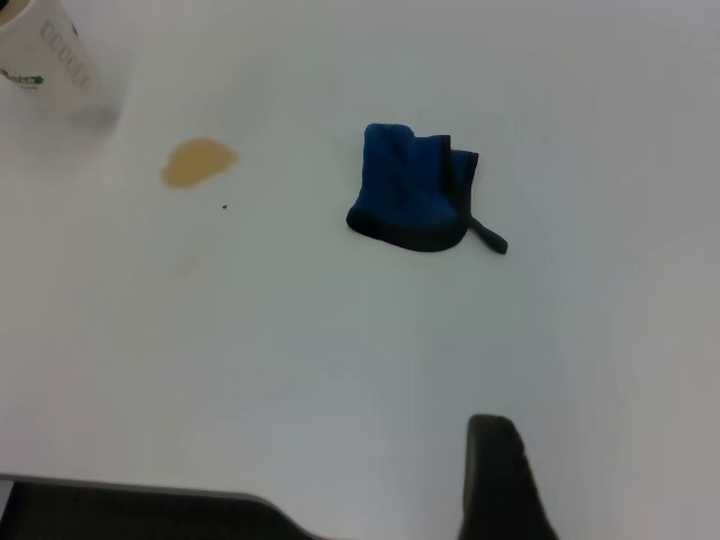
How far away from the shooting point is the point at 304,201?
59.6 centimetres

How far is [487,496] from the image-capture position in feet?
0.312

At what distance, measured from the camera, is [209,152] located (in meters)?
0.630

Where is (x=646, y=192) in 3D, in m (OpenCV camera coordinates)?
(0.248, -0.070, 0.586)

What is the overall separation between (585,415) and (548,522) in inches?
3.16

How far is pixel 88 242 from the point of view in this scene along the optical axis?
1.910 feet

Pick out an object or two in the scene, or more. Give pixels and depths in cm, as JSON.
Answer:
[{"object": "rag", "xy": [415, 189], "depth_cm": 58.2}]

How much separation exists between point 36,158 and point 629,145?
21.10 inches

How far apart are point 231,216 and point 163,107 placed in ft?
0.498

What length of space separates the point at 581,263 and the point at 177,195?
34.8cm

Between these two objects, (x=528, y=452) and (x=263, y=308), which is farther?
(x=263, y=308)

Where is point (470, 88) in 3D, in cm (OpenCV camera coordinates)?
(11.2, -18.0, 65.8)

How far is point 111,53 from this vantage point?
702 millimetres

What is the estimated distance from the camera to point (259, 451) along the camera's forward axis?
484 mm

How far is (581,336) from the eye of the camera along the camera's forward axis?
51.9 centimetres

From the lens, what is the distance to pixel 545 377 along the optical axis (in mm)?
503

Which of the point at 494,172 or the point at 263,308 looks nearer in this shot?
the point at 263,308

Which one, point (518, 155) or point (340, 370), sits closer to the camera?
point (340, 370)
